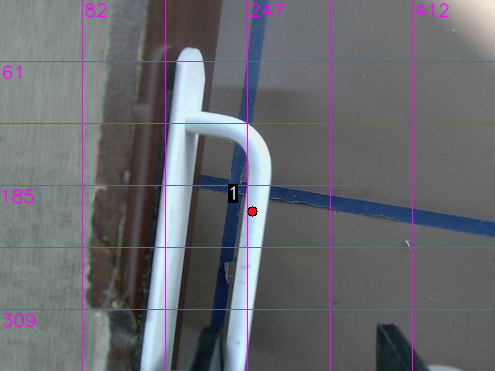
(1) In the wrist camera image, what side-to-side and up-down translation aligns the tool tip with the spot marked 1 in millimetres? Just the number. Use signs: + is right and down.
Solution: -18, -58
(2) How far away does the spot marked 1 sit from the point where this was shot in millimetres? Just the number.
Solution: 131
